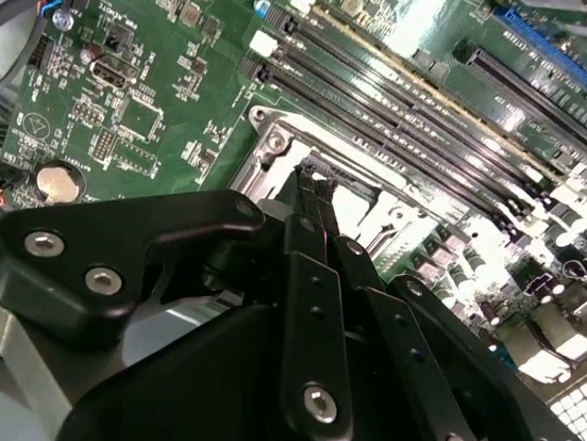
### Need the farther of the spot at pixel column 300, row 413 and the spot at pixel column 152, row 23 from the camera.
the spot at pixel column 152, row 23

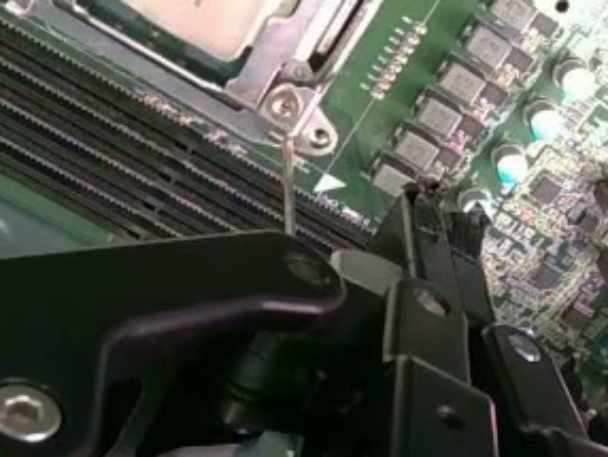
### Need the farther of the spot at pixel column 52, row 453 and the spot at pixel column 587, row 358 from the camera.
the spot at pixel column 587, row 358

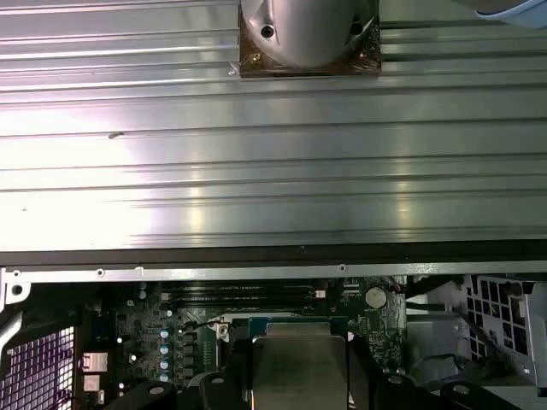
### Need the farther of the spot at pixel column 529, row 219 and the spot at pixel column 59, row 336 from the camera.
the spot at pixel column 529, row 219

